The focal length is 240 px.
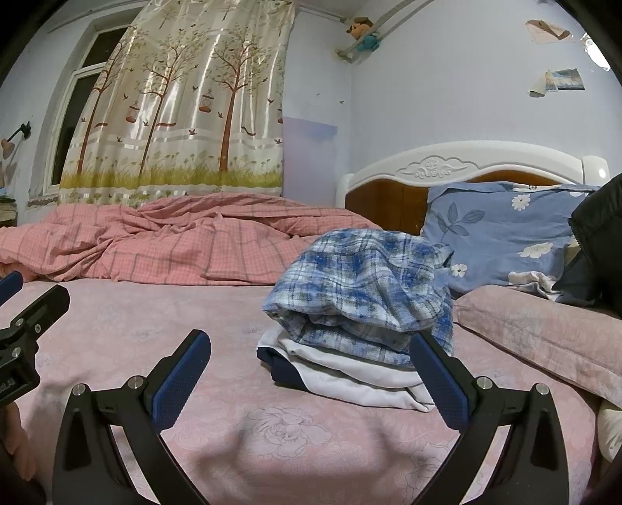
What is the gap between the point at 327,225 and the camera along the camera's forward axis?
0.825m

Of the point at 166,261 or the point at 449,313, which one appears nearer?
the point at 449,313

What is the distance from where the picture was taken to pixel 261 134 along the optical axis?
1187 millimetres

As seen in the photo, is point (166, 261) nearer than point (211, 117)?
Yes

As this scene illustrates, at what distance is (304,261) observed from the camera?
0.269 metres

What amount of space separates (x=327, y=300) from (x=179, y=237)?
0.556 metres

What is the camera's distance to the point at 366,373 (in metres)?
0.215

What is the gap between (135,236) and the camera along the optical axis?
2.069ft

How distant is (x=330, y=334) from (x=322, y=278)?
0.185 ft

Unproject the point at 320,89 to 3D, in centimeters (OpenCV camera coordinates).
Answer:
(6.8, -118.7, 133.5)

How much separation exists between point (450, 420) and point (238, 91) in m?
1.539

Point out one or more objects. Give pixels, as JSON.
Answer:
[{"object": "dark garment", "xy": [599, 241]}]

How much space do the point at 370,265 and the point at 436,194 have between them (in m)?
0.713

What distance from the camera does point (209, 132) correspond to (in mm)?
1052

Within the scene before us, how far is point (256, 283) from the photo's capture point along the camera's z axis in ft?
1.979

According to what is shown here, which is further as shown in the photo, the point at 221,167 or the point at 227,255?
the point at 221,167

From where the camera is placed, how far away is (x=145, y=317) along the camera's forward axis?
14.49 inches

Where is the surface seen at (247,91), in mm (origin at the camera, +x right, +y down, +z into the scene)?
(-367, -1009, 1111)
